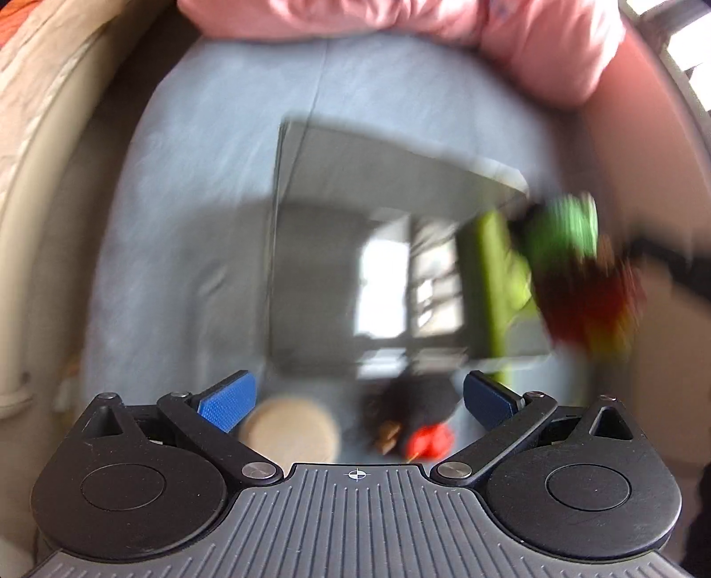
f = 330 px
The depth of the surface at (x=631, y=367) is 43.5 centimeters.
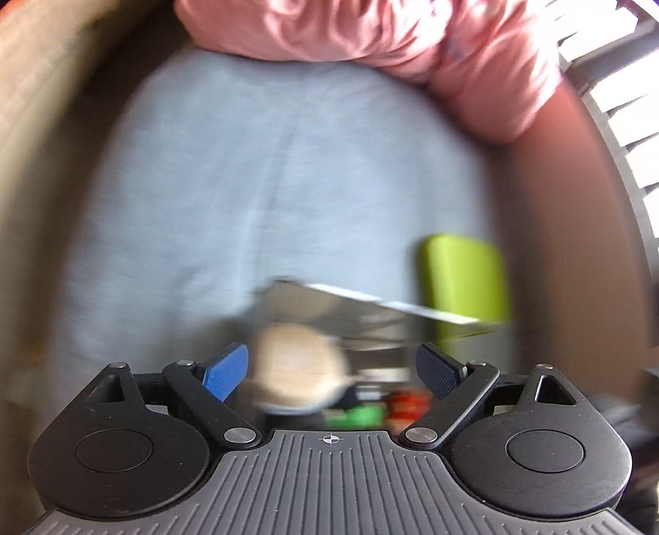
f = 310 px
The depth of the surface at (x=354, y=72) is 55.2 centimeters.
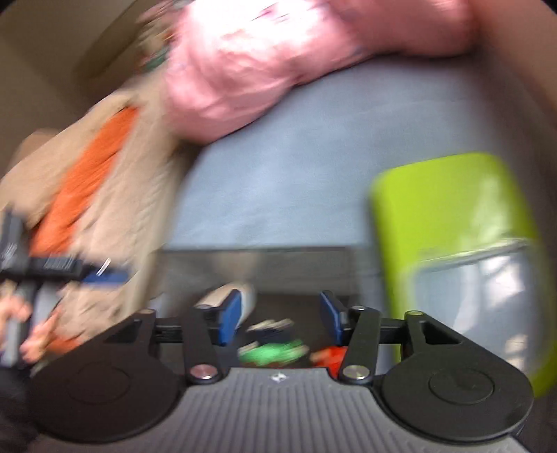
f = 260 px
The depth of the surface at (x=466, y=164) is 27.9 centimeters.
